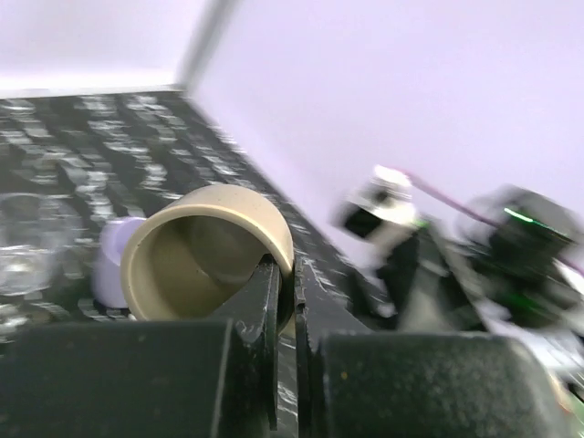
3D dist the mug at (x=205, y=260) to the lavender cup at (x=110, y=265):
25 cm
which farther the lavender cup at (x=110, y=265) vs the spot at pixel (x=555, y=315):
the lavender cup at (x=110, y=265)
lens-to-mug at (x=205, y=260) distance:
18 cm
less depth (the spot at pixel (x=276, y=120) vs the spot at pixel (x=57, y=217)):
the spot at pixel (x=57, y=217)
the spot at pixel (x=364, y=222) range from camera:
33 cm
3D dist the spot at pixel (x=364, y=222) to the spot at pixel (x=137, y=288):
23 cm
distance from camera to the spot at pixel (x=137, y=288):
14 cm
depth order the spot at pixel (x=27, y=78) vs the spot at pixel (x=147, y=106) - farther:
the spot at pixel (x=147, y=106)
